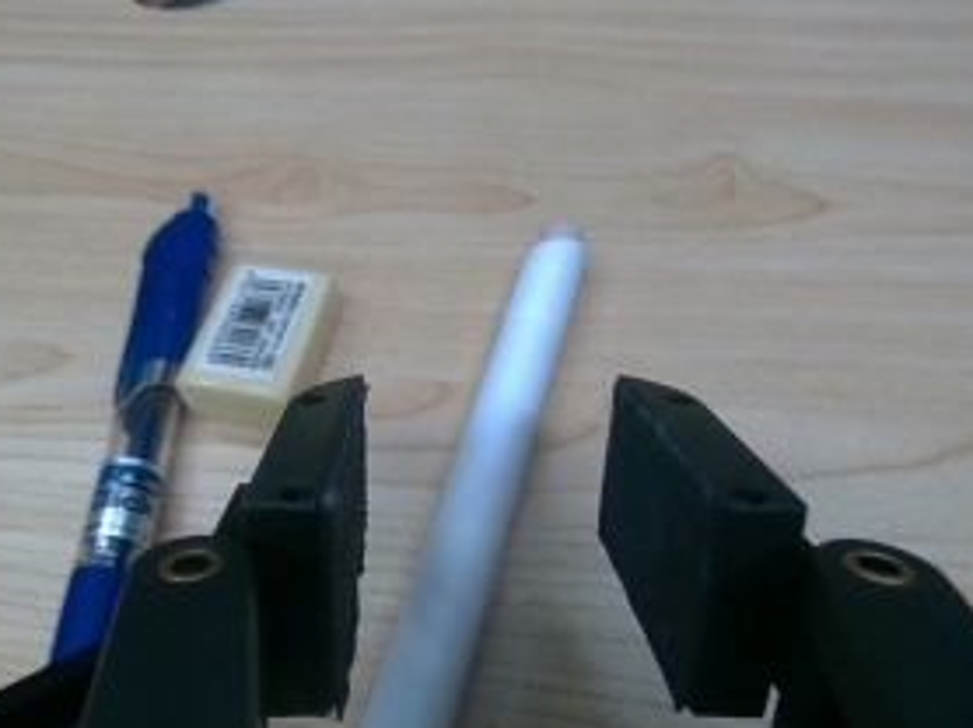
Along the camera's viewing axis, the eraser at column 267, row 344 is 15 centimetres out.
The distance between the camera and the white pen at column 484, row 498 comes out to 13 centimetres.
